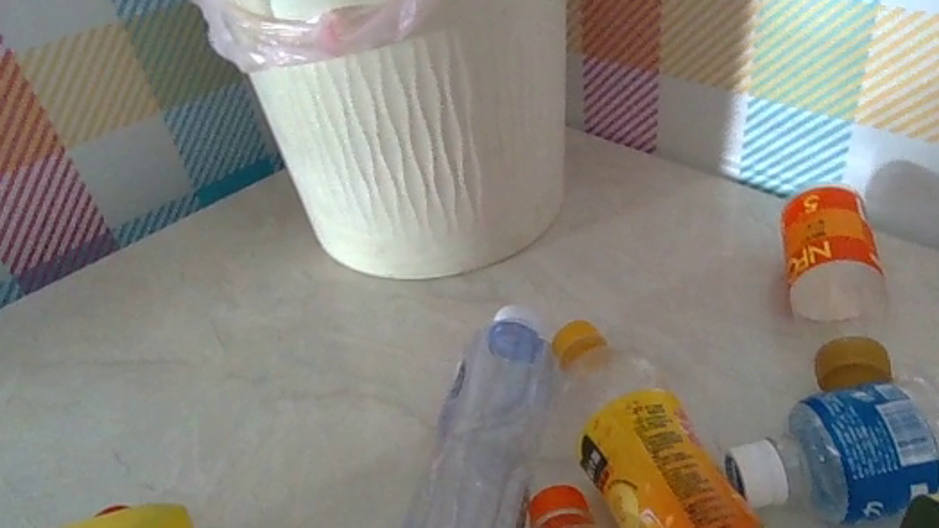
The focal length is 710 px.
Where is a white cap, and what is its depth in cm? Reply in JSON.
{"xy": [753, 466], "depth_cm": 33.9}
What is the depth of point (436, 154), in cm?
47.2
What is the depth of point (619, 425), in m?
0.345
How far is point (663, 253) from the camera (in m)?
0.548
